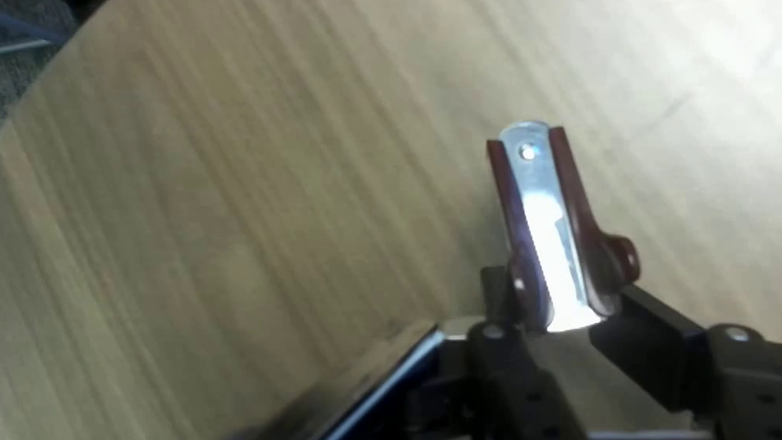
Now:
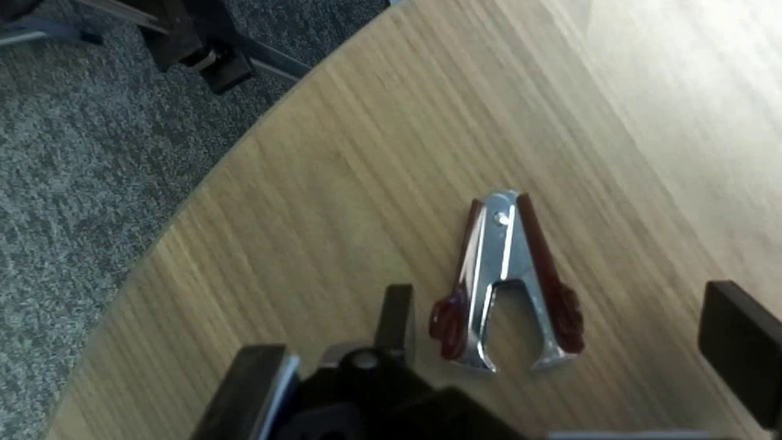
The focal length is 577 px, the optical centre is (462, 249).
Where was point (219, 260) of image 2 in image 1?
[48, 147]
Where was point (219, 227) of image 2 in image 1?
[50, 117]
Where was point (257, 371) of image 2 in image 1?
on the gripper
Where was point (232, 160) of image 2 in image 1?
[64, 56]
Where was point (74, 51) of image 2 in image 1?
hidden
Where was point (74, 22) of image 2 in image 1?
hidden
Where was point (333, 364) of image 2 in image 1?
on the gripper
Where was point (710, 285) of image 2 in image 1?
moved
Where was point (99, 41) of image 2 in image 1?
hidden
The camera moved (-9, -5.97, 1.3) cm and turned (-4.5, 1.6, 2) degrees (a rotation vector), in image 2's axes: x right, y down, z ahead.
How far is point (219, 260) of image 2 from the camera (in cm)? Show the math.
Same point in image 1: (48, 147)
Lens distortion: small
Without the rotation = (48, 147) rotated by (4.5, -1.6, -2) degrees = (12, 112)
Disparity in x = 12 − 219 = -207 px
Pixels from centre = 12 − 462 = -450 px
Depth = (focal length × move right − pixels from centre × move ahead) / disparity = (577 × (-9) − (-450) × 1.3) / (-207) = (-5193 − (-585)) / (-207) = -4608 / (-207) = 22.3 cm
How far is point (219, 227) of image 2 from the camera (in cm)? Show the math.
Same point in image 1: (50, 117)
Lens distortion: small
Without the rotation = (50, 117) rotated by (4.5, -1.6, -2) degrees = (11, 81)
Disparity in x = 11 − 219 = -208 px
Pixels from centre = 11 − 462 = -451 px
Depth = (focal length × move right − pixels from centre × move ahead) / disparity = (577 × (-9) − (-451) × 1.3) / (-208) = (-5193 − (-586.3)) / (-208) = -4606.7 / (-208) = 22.1 cm
